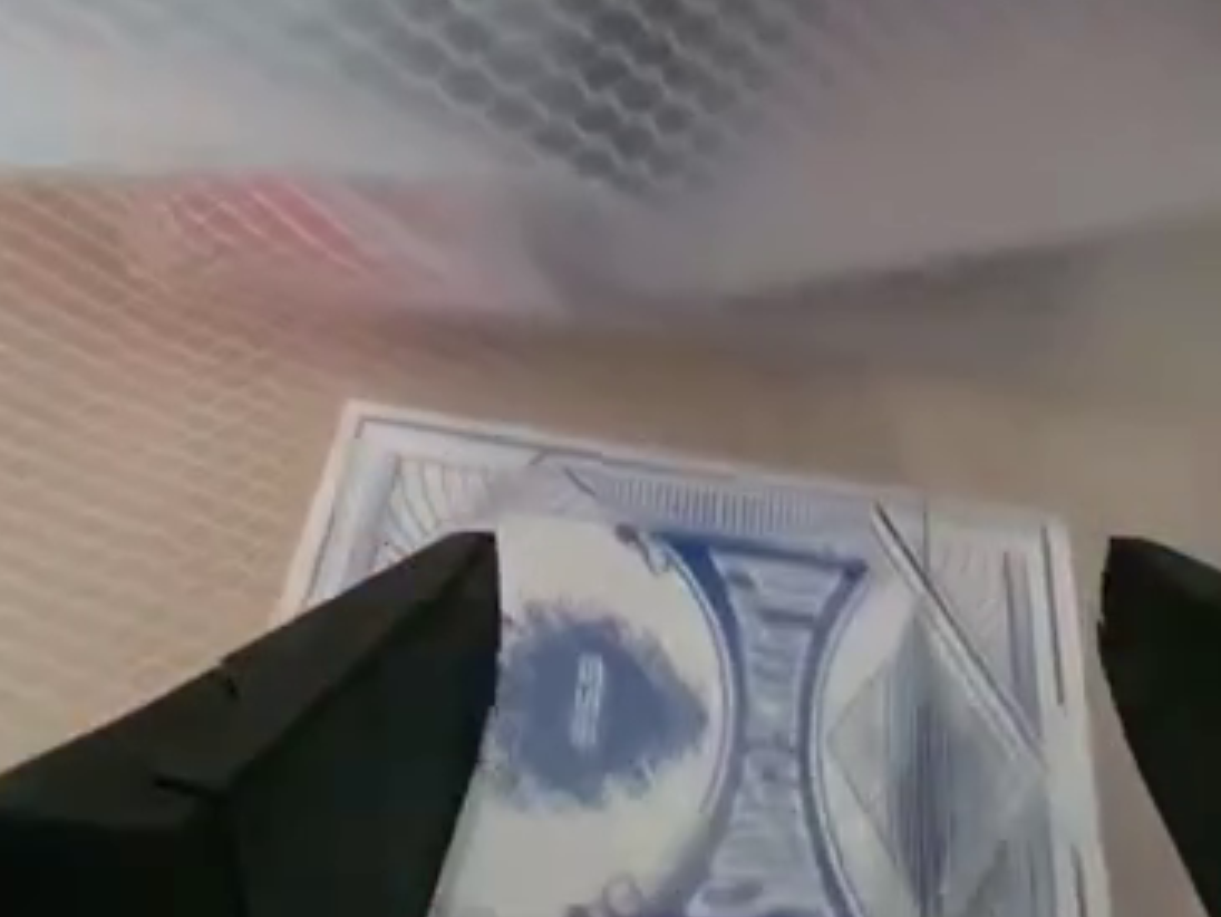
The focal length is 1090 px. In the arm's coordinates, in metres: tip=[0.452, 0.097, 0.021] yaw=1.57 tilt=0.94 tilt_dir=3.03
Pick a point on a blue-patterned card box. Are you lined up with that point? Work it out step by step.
Blue-patterned card box: at (781, 818)
Spot straight below the gripper: (747, 684)
Gap right in the image: about 0.004 m
Gap up in the image: about -0.016 m
Image right, in the arm's axes = (cos(yaw), sin(yaw)) = (cos(1.57), sin(1.57)) = (0.001, 1.000)
Image up, in the arm's axes = (-sin(yaw), cos(yaw)) = (-1.000, 0.001)
Move = gap right * image right + gap up * image up = 0.004 * (0.001, 1.000) + (-0.016) * (-1.000, 0.001) = (0.016, 0.004) m
New position = tip + move = (0.452, 0.097) + (0.016, 0.004) = (0.468, 0.101) m
Length of the move = sqrt(0.016^2 + 0.004^2) = 0.016 m
Lined up (within 0.02 m)? 0.016 < 0.02, so yes
